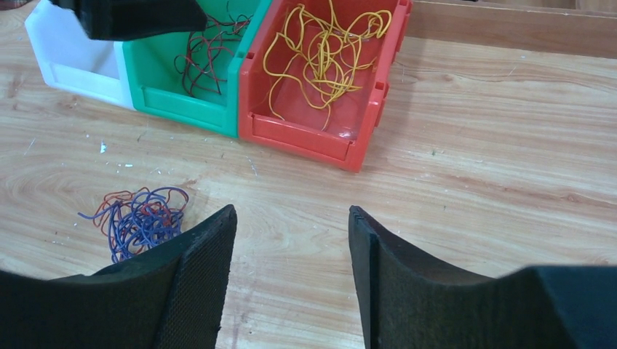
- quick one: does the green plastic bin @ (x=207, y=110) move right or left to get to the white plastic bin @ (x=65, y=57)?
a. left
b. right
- a
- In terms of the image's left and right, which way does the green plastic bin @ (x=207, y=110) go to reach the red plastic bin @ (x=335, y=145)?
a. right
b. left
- a
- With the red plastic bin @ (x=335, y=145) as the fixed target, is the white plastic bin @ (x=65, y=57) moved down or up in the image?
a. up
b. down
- b
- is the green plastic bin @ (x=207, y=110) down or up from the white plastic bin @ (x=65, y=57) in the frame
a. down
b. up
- a
